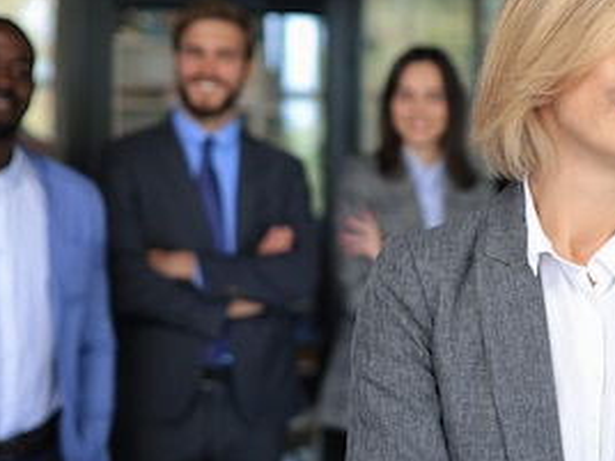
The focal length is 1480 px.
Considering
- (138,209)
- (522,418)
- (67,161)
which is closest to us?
(522,418)

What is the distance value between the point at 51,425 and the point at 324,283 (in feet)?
7.24

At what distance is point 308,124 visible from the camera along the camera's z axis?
5.71m

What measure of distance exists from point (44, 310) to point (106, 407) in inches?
11.5

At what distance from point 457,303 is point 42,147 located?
3.68m

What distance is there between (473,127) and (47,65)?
363cm

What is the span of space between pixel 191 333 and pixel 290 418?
1.38 ft

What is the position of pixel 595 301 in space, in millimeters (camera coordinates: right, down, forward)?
(348, 86, 1773)

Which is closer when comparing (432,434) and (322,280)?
(432,434)

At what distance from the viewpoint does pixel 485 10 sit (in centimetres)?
598

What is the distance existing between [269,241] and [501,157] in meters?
2.56

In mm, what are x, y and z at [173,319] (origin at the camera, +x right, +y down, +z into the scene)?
(-373, 250, 4141)

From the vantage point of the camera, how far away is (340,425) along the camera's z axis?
470cm

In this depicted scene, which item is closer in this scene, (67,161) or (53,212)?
(53,212)

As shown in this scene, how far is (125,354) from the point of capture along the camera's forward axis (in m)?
4.32

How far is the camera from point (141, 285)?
4145 mm

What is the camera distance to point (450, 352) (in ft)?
5.63

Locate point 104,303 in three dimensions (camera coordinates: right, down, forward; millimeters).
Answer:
(-529, 192, 3891)

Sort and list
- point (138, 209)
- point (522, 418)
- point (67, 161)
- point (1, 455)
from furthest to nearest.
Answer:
point (67, 161) → point (138, 209) → point (1, 455) → point (522, 418)

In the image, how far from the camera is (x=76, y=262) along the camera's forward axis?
12.4ft

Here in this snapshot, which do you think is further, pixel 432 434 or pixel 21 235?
pixel 21 235

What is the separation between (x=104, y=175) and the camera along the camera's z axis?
14.2 feet

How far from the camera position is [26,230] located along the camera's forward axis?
370 cm
